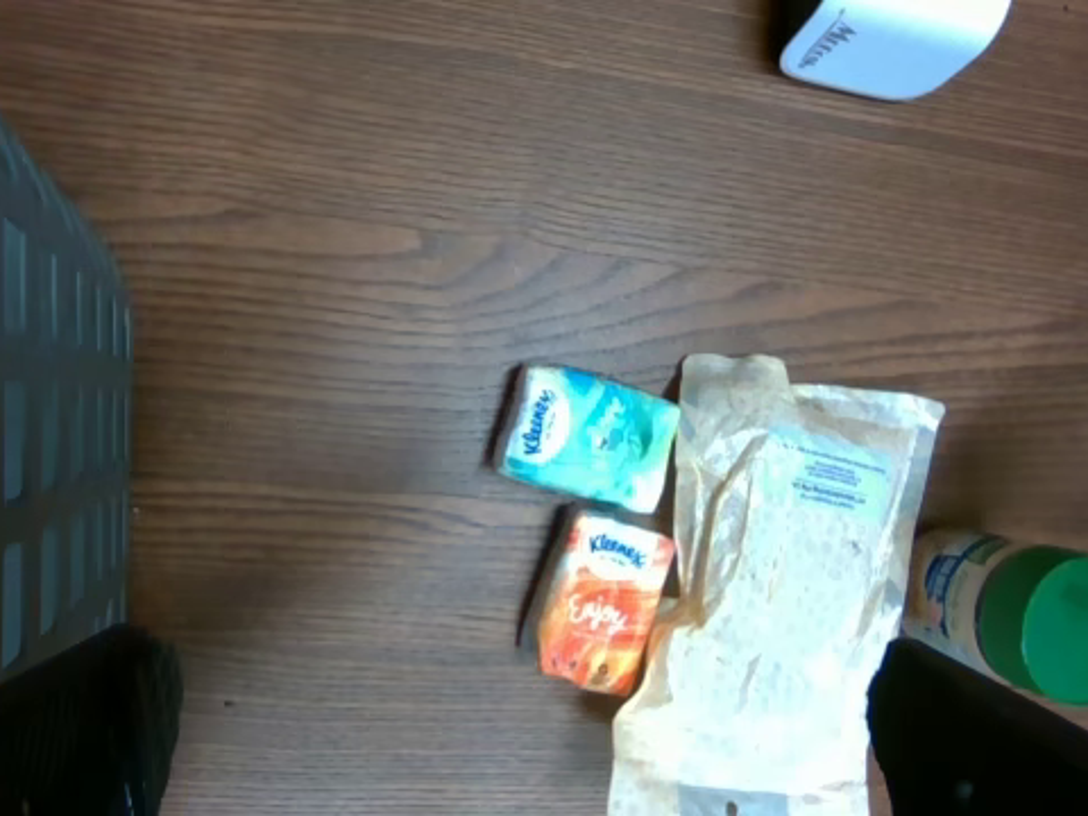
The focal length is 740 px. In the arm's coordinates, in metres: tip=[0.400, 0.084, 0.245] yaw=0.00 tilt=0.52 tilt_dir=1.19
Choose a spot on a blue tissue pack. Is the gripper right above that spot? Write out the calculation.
Blue tissue pack: pixel (588, 438)
Where the gripper would land: (404, 493)
Offset right in the picture ≈ 0.079 m
Offset up in the picture ≈ 0.026 m
Picture right, in the arm's axes = (cos(yaw), sin(yaw)) = (cos(0.00), sin(0.00)) = (1.000, 0.000)
Picture up, in the arm's axes = (-sin(yaw), cos(yaw)) = (0.000, 1.000)
Move = offset right × picture right + offset up × picture up = 0.079 × (1.000, 0.000) + 0.026 × (0.000, 1.000) = (0.079, 0.026) m
Goal = tip + move = (0.400, 0.084) + (0.079, 0.026) = (0.479, 0.110) m
Length of the move = √(0.079² + 0.026²) = 0.083 m
Lined up (within 0.02 m)? 0.083 ≥ 0.02, so no
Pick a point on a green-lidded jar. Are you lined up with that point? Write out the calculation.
Green-lidded jar: pixel (1025, 608)
Where the gripper would land: (404, 493)
Offset right in the picture ≈ 0.259 m
Offset up in the picture ≈ -0.045 m
Picture right, in the arm's axes = (cos(yaw), sin(yaw)) = (cos(0.00), sin(0.00)) = (1.000, 0.000)
Picture up, in the arm's axes = (-sin(yaw), cos(yaw)) = (0.000, 1.000)
Move = offset right × picture right + offset up × picture up = 0.259 × (1.000, 0.000) + (-0.045) × (0.000, 1.000) = (0.259, -0.045) m
Goal = tip + move = (0.400, 0.084) + (0.259, -0.045) = (0.659, 0.039) m
Length of the move = √(0.259² + (-0.045)²) = 0.263 m
Lined up (within 0.02 m)? 0.263 ≥ 0.02, so no
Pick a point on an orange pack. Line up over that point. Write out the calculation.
Orange pack: pixel (592, 613)
Where the gripper would land: (404, 493)
Offset right in the picture ≈ 0.083 m
Offset up in the picture ≈ -0.052 m
Picture right, in the arm's axes = (cos(yaw), sin(yaw)) = (cos(0.00), sin(0.00)) = (1.000, 0.000)
Picture up, in the arm's axes = (-sin(yaw), cos(yaw)) = (0.000, 1.000)
Move = offset right × picture right + offset up × picture up = 0.083 × (1.000, 0.000) + (-0.052) × (0.000, 1.000) = (0.083, -0.052) m
Goal = tip + move = (0.400, 0.084) + (0.083, -0.052) = (0.483, 0.032) m
Length of the move = √(0.083² + (-0.052)²) = 0.098 m
Lined up before the move (within 0.02 m)? 0.098 ≥ 0.02, so no
